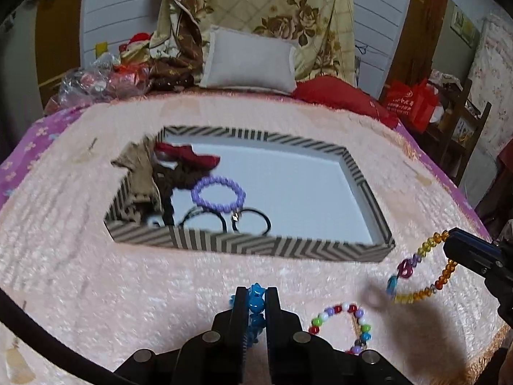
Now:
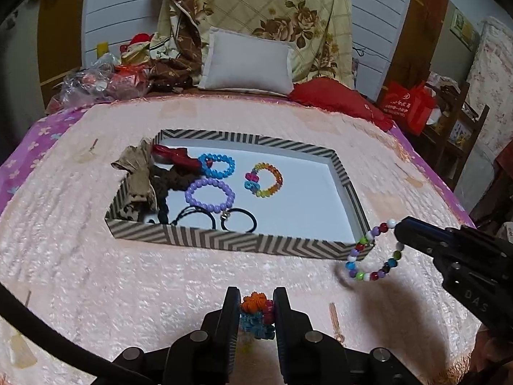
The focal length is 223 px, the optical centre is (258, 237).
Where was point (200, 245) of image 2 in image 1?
[211, 249]
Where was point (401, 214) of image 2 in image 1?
[415, 215]
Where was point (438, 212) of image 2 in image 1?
[449, 210]
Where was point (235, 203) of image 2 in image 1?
[245, 202]
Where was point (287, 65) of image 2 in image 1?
[290, 63]
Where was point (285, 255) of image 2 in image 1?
[302, 258]
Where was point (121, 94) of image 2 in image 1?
[121, 93]
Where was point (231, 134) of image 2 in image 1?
[238, 131]
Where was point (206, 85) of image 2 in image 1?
[208, 84]
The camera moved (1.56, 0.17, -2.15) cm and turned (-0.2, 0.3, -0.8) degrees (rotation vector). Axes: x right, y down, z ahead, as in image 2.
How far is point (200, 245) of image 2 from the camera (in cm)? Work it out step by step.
Same point in image 1: (211, 249)
Lens distortion: small
Without the rotation = (211, 249) rotated by (0.2, -0.3, 0.8) degrees = (210, 248)
Disparity in x = 210 − 200 = 10 px
Pixels from centre = 210 − 258 = -48 px
Depth = (focal length × move right − pixels from centre × move ahead) ÷ disparity = (223 × 1.56 − (-48) × (-2.15)) ÷ 10 = (347.88 − 103.2) ÷ 10 = 244.68 ÷ 10 = 24.5 cm
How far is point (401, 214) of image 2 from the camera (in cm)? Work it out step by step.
Same point in image 1: (415, 215)
Lens distortion: too large to triangulate
Depth by eye ≈ 36.5 cm
